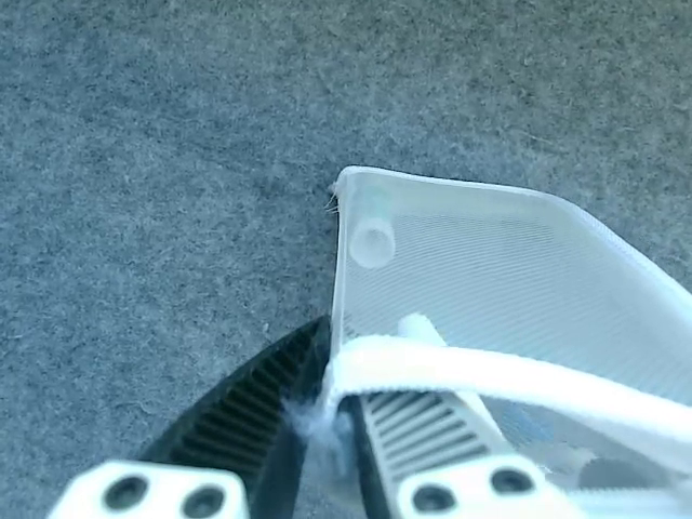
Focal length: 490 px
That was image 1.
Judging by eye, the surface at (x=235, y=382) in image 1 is 4.0 inches from the camera.
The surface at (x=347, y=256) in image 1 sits 10.1 inches from the camera.
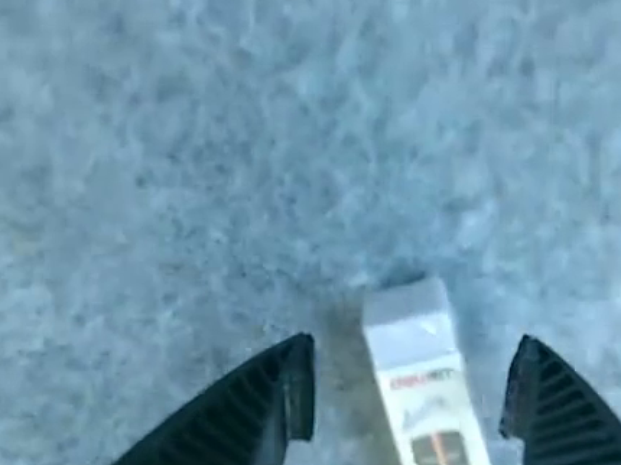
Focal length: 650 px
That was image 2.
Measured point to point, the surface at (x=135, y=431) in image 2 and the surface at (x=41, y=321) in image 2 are 1.2 inches apart.
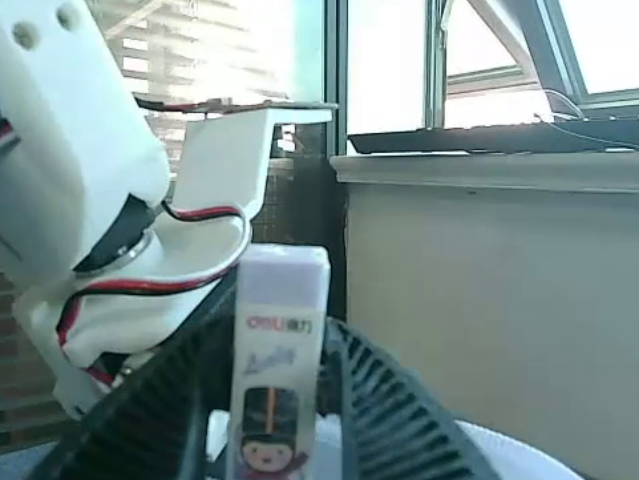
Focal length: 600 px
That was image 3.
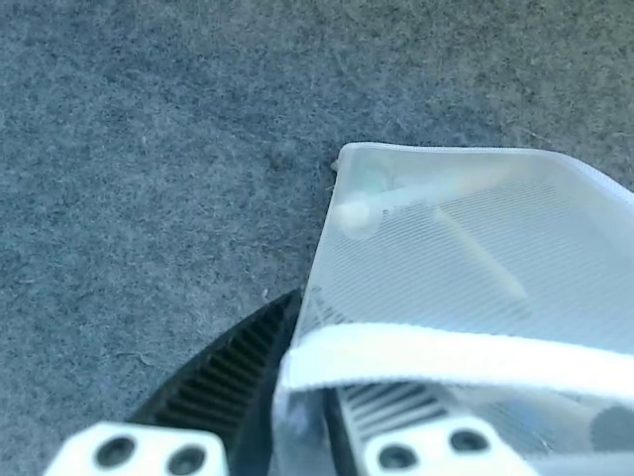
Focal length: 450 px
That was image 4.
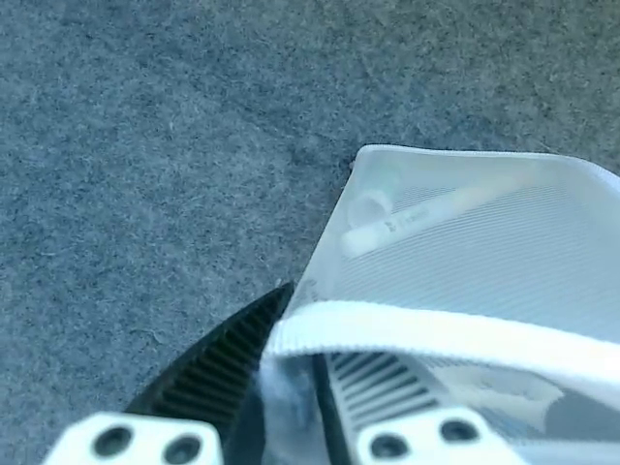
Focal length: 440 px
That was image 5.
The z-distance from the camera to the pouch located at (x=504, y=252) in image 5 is 10.1 inches.
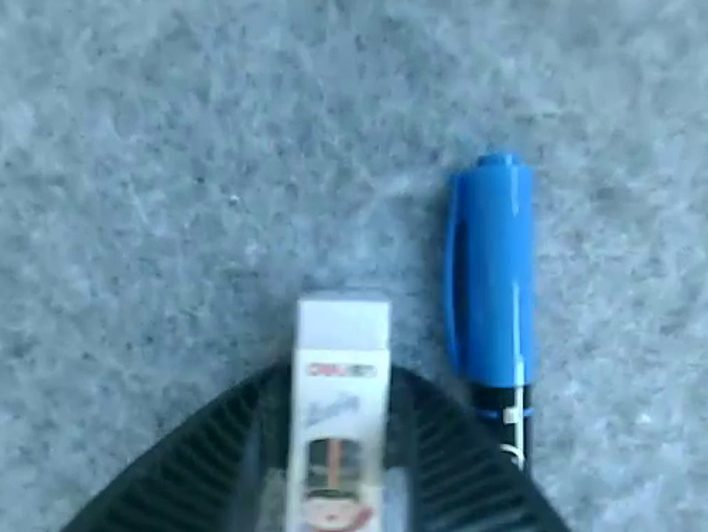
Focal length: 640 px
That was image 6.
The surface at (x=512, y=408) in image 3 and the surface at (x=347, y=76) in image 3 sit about 17.1 inches from each other.
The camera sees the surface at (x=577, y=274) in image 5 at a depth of 10.0 inches.
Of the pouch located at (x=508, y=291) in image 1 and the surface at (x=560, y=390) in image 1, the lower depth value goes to the surface at (x=560, y=390) in image 1.
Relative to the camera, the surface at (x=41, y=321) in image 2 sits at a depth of 5.2 inches.
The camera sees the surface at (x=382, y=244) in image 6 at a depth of 4.7 inches.
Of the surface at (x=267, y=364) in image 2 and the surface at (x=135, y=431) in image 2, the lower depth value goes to the surface at (x=267, y=364) in image 2.
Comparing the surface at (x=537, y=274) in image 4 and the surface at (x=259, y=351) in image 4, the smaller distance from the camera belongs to the surface at (x=259, y=351) in image 4.
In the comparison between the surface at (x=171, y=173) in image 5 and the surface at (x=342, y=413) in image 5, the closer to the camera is the surface at (x=342, y=413) in image 5.
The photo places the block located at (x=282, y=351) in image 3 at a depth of 4.3 inches.
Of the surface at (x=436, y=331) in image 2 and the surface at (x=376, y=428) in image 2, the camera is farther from the surface at (x=376, y=428) in image 2.
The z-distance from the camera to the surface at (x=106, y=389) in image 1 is 10.3 inches.
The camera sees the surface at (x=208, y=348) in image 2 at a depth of 5.2 inches.
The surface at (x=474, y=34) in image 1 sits 10.8 inches from the camera.
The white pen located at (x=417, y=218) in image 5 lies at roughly 10.3 inches from the camera.
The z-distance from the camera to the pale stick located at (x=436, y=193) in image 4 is 9.6 inches.
